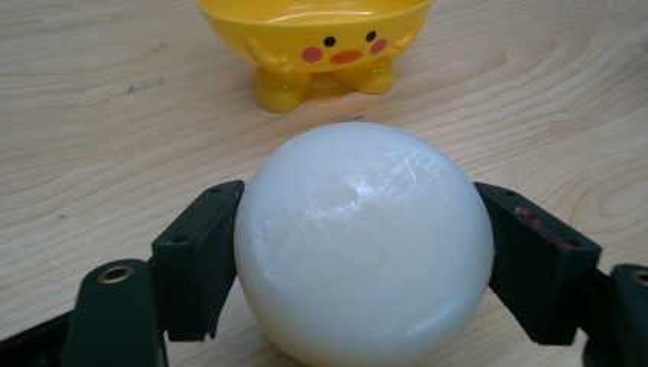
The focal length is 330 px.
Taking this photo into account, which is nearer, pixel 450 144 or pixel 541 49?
pixel 450 144

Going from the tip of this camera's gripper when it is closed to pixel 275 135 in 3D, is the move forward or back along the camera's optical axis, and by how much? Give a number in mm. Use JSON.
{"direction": "forward", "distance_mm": 72}

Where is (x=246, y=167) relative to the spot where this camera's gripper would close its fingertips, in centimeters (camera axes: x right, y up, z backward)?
(-5.0, 1.6, -5.8)

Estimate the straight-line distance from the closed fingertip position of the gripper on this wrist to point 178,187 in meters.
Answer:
0.10

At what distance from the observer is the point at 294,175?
0.269ft

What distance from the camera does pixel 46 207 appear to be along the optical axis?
151 mm

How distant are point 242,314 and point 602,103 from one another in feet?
0.84

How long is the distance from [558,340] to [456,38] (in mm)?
239

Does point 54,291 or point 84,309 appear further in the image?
point 54,291

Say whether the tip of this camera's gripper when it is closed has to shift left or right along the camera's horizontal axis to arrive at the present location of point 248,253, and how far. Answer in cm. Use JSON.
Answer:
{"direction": "left", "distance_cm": 2.7}

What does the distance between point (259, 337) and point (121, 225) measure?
80 millimetres

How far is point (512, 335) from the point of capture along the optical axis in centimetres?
13.2

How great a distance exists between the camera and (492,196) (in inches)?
3.42

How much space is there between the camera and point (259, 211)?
0.261 ft

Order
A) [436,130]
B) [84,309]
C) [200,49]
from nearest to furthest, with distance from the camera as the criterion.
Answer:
[84,309] → [436,130] → [200,49]

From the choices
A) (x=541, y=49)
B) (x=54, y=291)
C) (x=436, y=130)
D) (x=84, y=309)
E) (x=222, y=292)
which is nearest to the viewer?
(x=84, y=309)

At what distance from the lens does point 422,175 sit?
8.2cm

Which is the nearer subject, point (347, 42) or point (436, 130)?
point (347, 42)

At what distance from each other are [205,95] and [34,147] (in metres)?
0.09

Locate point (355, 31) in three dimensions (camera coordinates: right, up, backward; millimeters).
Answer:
(14, 71, -154)

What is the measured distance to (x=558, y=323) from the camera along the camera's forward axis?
69 mm

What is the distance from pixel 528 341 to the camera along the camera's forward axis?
0.13 metres

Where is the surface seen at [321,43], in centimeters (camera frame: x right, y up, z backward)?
(-0.1, 6.6, -15.5)

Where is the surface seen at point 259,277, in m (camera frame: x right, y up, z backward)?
(-0.015, -0.021, -0.074)

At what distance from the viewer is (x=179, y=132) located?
0.598ft

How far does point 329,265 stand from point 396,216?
0.02 meters

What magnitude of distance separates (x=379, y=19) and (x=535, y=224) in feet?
0.39
